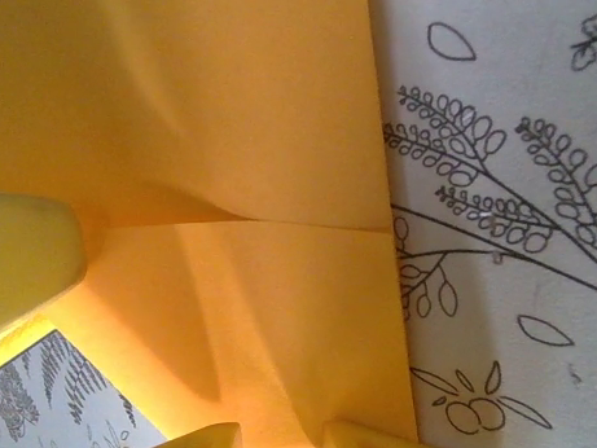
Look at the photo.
(1) The point at <213, 304> and the point at <526, 262>: which of them is farther from the lens?
Solution: the point at <213, 304>
(2) What's the camera depth reading for the point at <351, 40>?
Solution: 7.0 centimeters
(3) Please tell me the depth of the point at <403, 153> as seen from the camera.
Solution: 7.0 centimeters
